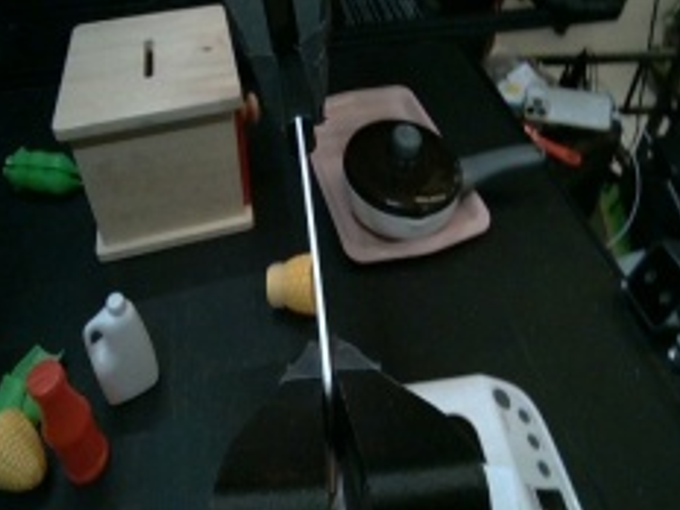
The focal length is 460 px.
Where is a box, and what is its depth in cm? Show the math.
Position in the image: (148, 109)
Edges: (71, 146), (238, 118)
Apparent size = sqrt((238 - 71)**2 + (146 - 118)**2) = 169 px
Physical size ~ 12.8 cm
Depth = focal length * physical size / apparent size = 460 * 12.8 / 169 = 34.8 cm
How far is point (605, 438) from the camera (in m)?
0.311
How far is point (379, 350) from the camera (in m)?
0.350
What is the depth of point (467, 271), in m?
0.394
